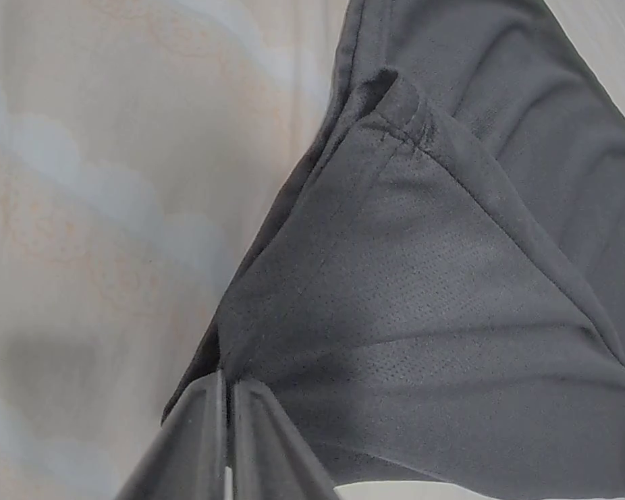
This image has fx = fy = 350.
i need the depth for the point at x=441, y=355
I'd say 0.133 metres.

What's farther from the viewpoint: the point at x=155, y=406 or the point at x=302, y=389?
It's the point at x=302, y=389.

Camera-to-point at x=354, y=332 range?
I'd say 0.117 metres.

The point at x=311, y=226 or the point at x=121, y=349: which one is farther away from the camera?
That would be the point at x=311, y=226.

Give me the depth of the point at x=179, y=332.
The point at x=179, y=332 sits about 0.096 metres away.

